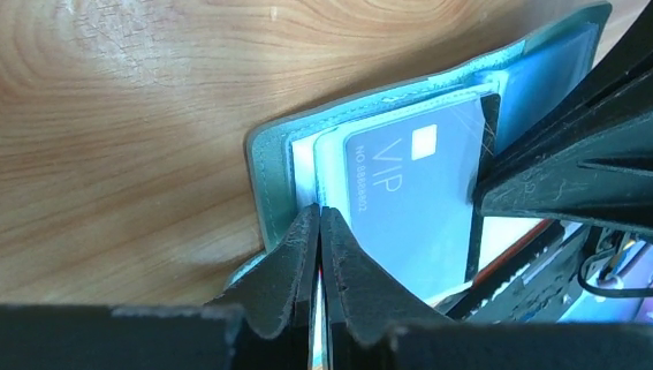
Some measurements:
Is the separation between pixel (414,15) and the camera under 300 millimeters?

Yes

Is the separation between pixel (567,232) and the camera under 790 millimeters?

Yes

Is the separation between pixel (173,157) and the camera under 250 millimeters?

Yes

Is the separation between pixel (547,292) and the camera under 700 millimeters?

Yes

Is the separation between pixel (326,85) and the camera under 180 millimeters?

Yes

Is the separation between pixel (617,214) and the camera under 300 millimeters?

Yes

